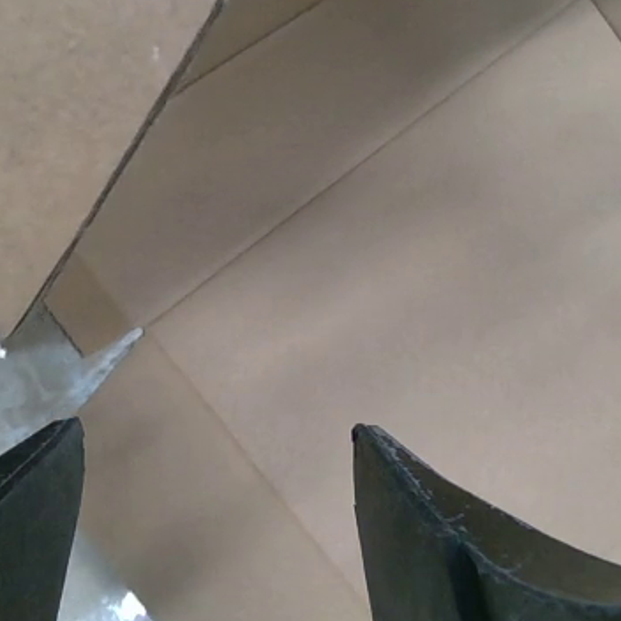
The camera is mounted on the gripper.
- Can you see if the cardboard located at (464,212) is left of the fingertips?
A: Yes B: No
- B
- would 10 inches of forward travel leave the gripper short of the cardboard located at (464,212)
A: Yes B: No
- B
